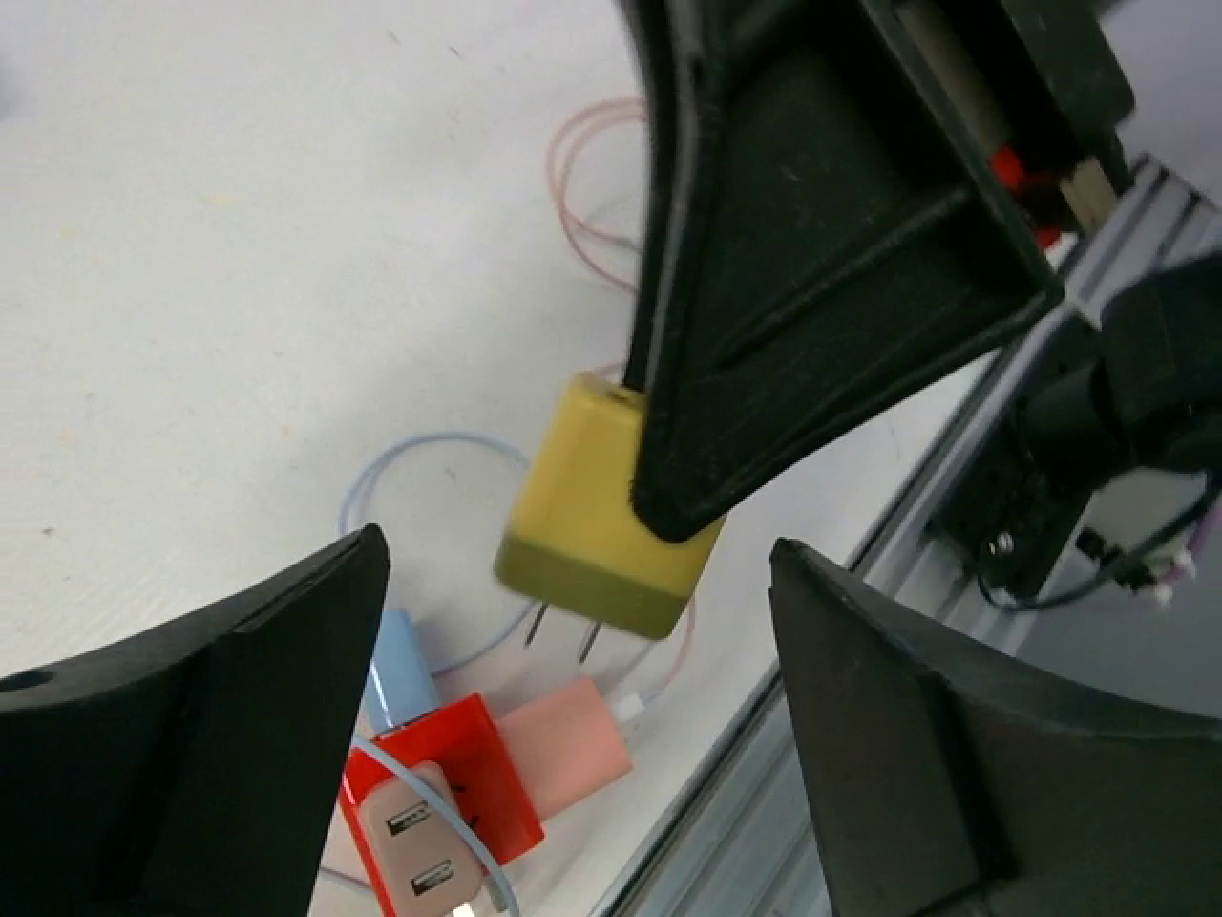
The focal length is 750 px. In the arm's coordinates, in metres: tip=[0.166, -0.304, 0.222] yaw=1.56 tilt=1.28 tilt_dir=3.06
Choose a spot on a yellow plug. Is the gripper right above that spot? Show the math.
Yellow plug: pixel (579, 553)
Where the gripper would land: (578, 552)
Gap right in the image ≈ -0.001 m
Gap up in the image ≈ -0.001 m
Image right, in the arm's axes = (cos(yaw), sin(yaw)) = (cos(1.56), sin(1.56)) = (0.011, 1.000)
Image up, in the arm's axes = (-sin(yaw), cos(yaw)) = (-1.000, 0.011)
Move = gap right · image right + gap up · image up = -0.001 · (0.011, 1.000) + (-0.001) · (-1.000, 0.011) = (0.001, -0.001) m
Goal = tip + move = (0.166, -0.304) + (0.001, -0.001) = (0.167, -0.305) m
Distance to move = √(0.001² + (-0.001)²) = 0.001 m
Lined up (within 0.02 m)? 0.001 < 0.02, so yes
